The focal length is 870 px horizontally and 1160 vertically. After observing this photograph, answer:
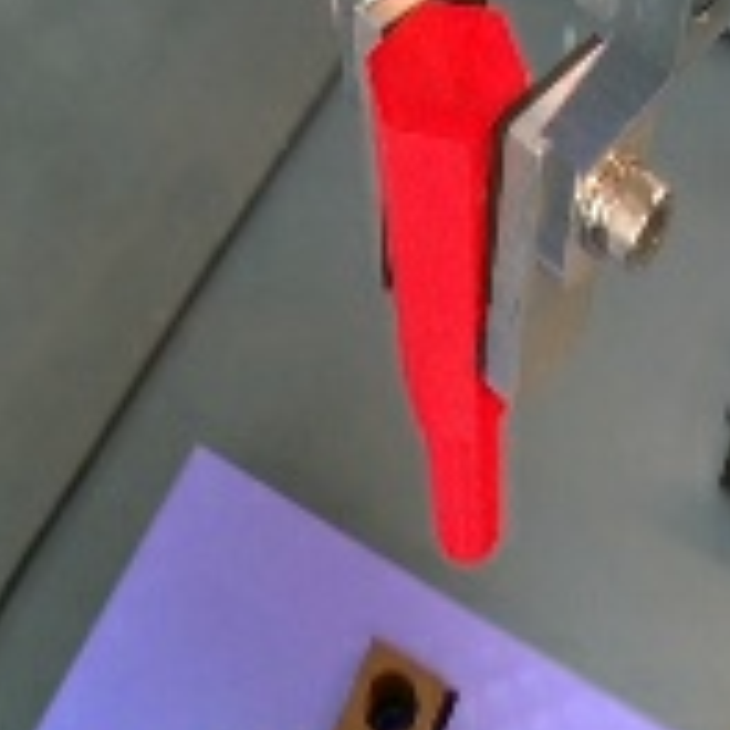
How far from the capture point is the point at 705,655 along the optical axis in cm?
35.6

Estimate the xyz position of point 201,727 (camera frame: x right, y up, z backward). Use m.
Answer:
(-0.058, -0.097, -0.306)

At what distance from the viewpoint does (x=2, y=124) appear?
411mm

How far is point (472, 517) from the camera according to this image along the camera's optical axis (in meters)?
0.186

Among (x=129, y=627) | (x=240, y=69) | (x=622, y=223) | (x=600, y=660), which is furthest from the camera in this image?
(x=240, y=69)

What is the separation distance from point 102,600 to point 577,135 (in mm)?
332

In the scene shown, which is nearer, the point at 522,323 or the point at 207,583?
the point at 522,323

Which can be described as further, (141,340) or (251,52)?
(251,52)

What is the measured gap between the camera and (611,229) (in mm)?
116

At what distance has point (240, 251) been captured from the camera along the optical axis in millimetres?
481

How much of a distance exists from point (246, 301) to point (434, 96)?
0.344 m

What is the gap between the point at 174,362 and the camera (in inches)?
17.72

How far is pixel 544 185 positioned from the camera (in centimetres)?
11.8

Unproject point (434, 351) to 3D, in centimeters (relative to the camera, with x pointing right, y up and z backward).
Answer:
(1.2, 0.2, -15.2)

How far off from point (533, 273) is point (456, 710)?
0.657ft

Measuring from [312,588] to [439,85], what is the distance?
8.69 inches

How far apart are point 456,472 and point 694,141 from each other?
376 millimetres

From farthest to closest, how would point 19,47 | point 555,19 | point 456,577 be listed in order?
point 555,19 → point 19,47 → point 456,577

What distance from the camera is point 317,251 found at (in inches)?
18.78

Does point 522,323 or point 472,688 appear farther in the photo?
point 472,688

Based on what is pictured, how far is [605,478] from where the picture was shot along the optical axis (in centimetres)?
39.9

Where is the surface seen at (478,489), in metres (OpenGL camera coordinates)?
(0.024, -0.020, -0.179)

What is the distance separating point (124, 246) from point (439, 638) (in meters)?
0.228
